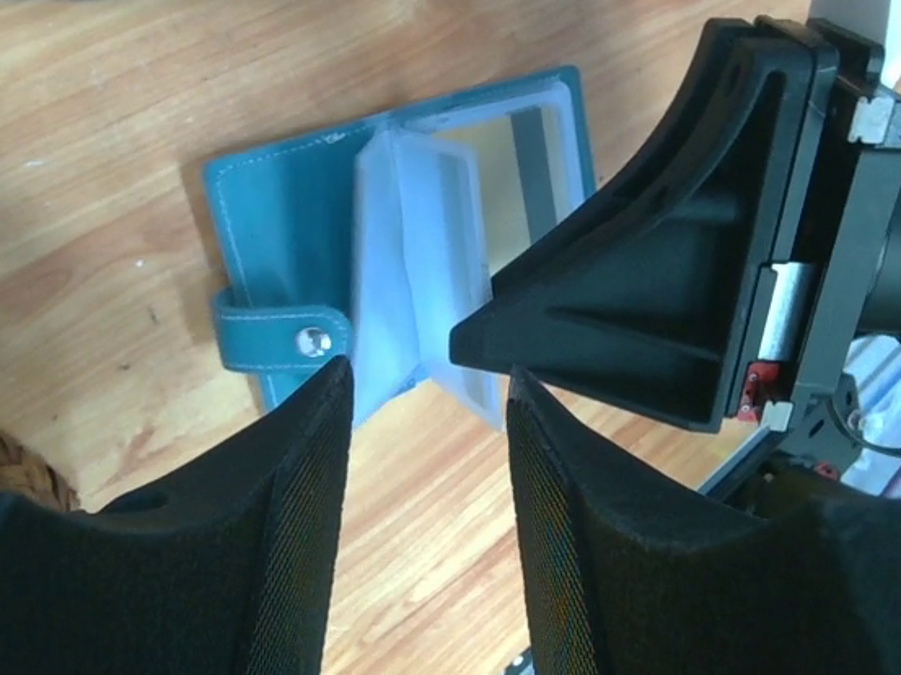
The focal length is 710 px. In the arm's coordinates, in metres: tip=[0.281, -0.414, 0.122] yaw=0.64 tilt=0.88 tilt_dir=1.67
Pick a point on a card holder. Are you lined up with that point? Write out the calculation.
Card holder: at (333, 201)
Spot straight below the gripper: (305, 320)
Gap right in the image ≈ 0.022 m
Gap up in the image ≈ 0.033 m
Image right, in the arm's axes = (cos(yaw), sin(yaw)) = (cos(0.64), sin(0.64)) = (0.802, 0.597)
Image up, in the arm's axes = (-sin(yaw), cos(yaw)) = (-0.597, 0.802)
Move = gap right * image right + gap up * image up = 0.022 * (0.802, 0.597) + 0.033 * (-0.597, 0.802) = (-0.002, 0.040) m
Goal = tip + move = (0.281, -0.414) + (-0.002, 0.040) = (0.279, -0.374) m
Distance to move = sqrt((-0.002)^2 + 0.040^2) = 0.040 m
Lined up (within 0.02 m)? 0.040 >= 0.02, so no
